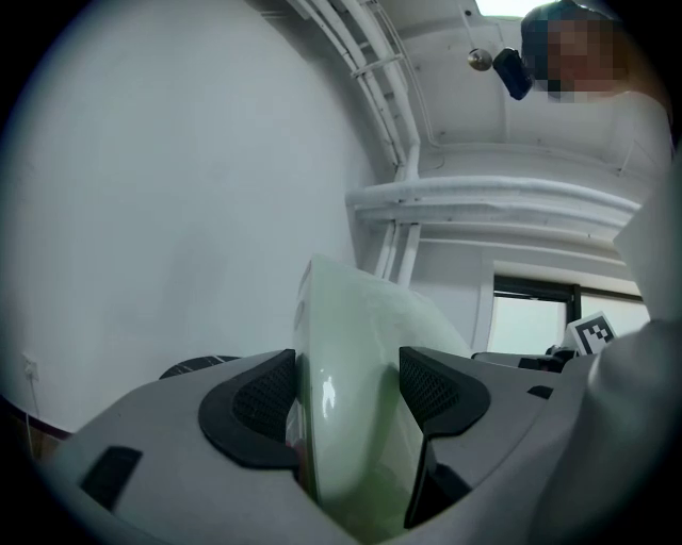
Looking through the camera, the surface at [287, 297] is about 89.9 cm away.
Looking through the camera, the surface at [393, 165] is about 137.8 cm away.
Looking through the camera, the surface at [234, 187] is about 58.5 cm away.
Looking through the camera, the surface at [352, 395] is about 7.1 cm away.
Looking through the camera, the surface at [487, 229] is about 97.3 cm away.
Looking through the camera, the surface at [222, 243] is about 58.9 cm away.
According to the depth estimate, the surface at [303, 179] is 86.6 cm from the camera.
